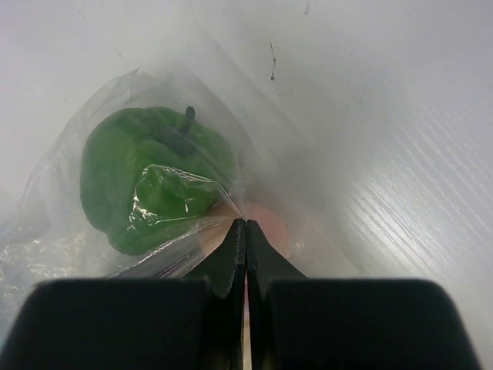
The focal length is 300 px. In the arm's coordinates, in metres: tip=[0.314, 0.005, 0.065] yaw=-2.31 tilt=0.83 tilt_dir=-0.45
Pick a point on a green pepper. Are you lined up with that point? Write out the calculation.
Green pepper: at (156, 169)
Where the gripper would land, going straight down: (271, 210)
Offset right in the image ≈ -0.040 m
Offset up in the image ≈ 0.029 m
Image right, in the arm's axes = (cos(yaw), sin(yaw)) = (cos(-2.31), sin(-2.31)) = (-0.674, -0.739)
Image up, in the arm's axes = (-sin(yaw), cos(yaw)) = (0.739, -0.674)
Move = offset right × image right + offset up × image up = -0.040 × (-0.674, -0.739) + 0.029 × (0.739, -0.674) = (0.048, 0.010) m
Goal = tip + move = (0.314, 0.005) + (0.048, 0.010) = (0.362, 0.015) m
Distance to move = √(0.048² + 0.010²) = 0.049 m
Lined up (within 0.02 m)? 0.049 ≥ 0.02, so no
